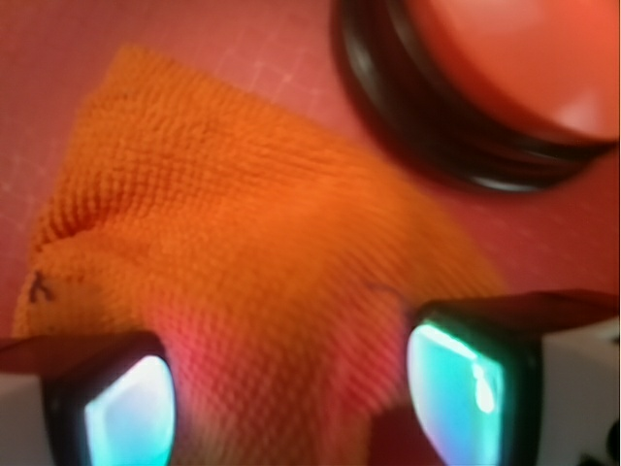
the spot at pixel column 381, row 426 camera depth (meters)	0.08
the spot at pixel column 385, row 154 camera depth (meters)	0.08
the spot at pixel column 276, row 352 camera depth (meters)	0.08
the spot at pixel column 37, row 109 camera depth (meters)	0.08
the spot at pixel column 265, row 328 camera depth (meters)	0.08
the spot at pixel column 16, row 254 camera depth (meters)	0.08
